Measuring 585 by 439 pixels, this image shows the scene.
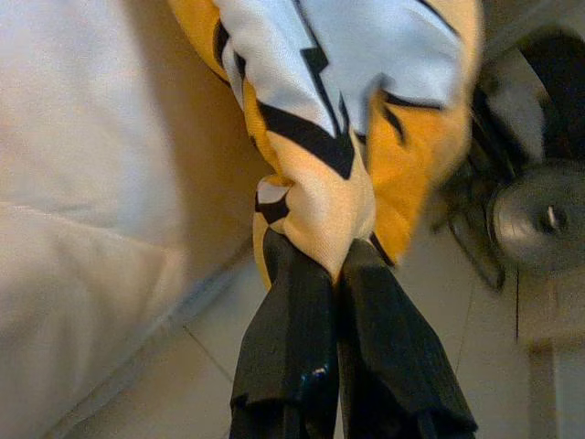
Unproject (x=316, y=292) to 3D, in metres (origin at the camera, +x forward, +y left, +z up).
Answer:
(0.070, -0.004, -0.013)

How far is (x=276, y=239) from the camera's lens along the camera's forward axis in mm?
86

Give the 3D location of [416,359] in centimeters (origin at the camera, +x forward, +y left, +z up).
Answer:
(6.1, -2.0, -2.3)

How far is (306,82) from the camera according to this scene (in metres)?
0.087

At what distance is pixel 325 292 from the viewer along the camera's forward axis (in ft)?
0.230

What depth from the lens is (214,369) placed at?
0.737 metres

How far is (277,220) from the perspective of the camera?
0.290ft

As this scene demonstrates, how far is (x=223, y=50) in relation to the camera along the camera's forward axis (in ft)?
0.331

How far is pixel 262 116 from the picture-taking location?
3.55 inches

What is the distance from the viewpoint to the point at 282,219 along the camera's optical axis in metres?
0.086

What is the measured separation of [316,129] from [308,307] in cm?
4.0

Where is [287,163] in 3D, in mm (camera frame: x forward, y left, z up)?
(82, 2, 13)

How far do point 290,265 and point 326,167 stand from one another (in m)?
0.023

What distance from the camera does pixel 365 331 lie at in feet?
0.208

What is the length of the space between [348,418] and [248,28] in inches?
3.52
